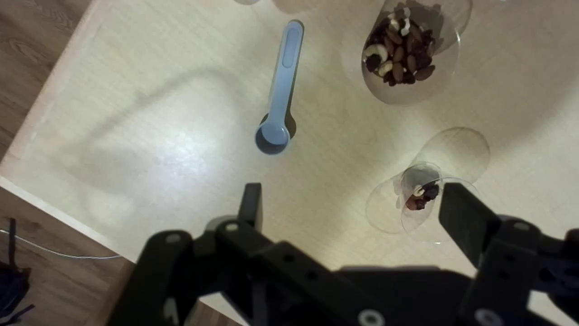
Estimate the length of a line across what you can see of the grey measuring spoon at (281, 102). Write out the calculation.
Actual size: about 14.5 cm
Opposite edges: (268, 154), (302, 25)
Apparent size = sqrt((302 - 268)^2 + (154 - 25)^2) = 133 px
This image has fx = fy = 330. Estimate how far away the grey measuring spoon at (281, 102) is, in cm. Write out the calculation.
Distance from the camera = focal length * actual size / apparent size = 330 * 14.5 / 133 = 36.0 cm
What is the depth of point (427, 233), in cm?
46.4
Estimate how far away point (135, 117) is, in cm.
39.1
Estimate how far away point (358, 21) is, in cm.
34.6
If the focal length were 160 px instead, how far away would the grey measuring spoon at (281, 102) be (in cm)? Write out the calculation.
Distance from the camera = focal length * actual size / apparent size = 160 * 14.5 / 133 = 17.4 cm
